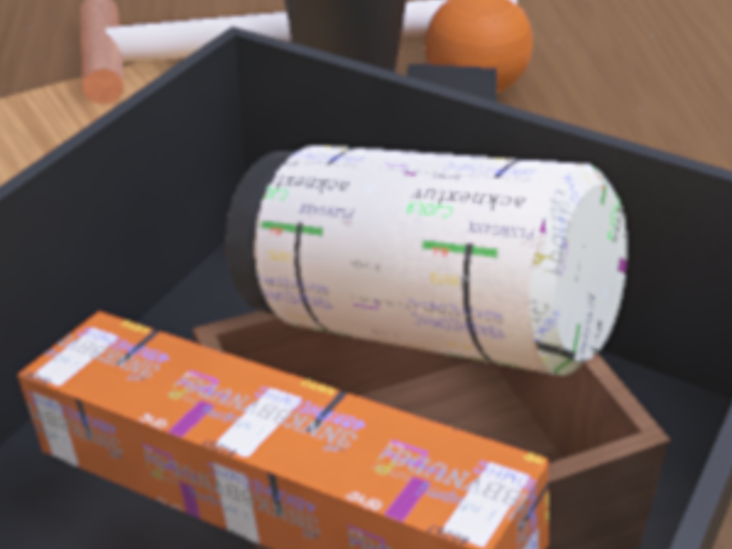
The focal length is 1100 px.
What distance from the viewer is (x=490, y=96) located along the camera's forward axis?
1.961 feet

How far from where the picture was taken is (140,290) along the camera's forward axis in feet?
1.82

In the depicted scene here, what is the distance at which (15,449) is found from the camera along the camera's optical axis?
49.5 centimetres

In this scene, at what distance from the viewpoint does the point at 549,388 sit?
48.6cm

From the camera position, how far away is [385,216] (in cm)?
38.9

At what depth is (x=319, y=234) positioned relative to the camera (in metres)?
0.40

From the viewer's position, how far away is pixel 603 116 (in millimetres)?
724

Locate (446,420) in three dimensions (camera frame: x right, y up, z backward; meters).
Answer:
(0.037, -0.067, -0.508)

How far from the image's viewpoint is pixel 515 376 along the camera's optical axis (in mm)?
516

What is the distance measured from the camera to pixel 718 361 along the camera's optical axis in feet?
1.69

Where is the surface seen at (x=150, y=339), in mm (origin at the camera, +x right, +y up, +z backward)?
(-82, -25, -422)
